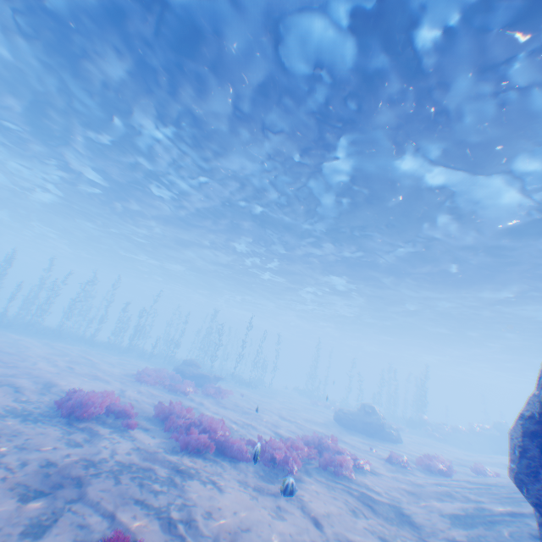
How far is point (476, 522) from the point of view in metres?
7.24

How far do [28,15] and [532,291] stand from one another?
104 feet

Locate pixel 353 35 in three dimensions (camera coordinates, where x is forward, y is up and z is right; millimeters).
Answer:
(8086, 7037, 2464)

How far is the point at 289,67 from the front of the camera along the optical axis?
942 centimetres

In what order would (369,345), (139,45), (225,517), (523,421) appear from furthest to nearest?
(369,345), (139,45), (523,421), (225,517)

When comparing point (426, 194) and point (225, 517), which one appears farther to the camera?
point (426, 194)

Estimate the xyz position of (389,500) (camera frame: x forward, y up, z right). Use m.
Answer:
(8.74, -7.39, 3.84)

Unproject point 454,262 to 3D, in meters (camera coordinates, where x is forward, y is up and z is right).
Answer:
(18.84, 0.56, 12.75)

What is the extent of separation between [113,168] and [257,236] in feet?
37.5

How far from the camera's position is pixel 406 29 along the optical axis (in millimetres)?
7641

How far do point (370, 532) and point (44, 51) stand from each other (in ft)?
65.9

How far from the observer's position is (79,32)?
10188 mm

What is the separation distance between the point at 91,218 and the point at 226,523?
32.3m

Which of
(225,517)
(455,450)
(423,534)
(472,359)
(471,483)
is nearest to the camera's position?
(225,517)

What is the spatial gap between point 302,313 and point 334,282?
20772 mm

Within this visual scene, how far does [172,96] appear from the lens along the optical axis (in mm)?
11844

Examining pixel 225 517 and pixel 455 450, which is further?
pixel 455 450

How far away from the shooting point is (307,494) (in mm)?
7598

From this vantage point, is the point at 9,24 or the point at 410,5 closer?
the point at 410,5

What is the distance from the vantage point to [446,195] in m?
13.1

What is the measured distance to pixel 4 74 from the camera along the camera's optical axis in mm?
13094

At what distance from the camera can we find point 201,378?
22094 mm

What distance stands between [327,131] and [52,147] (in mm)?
18501
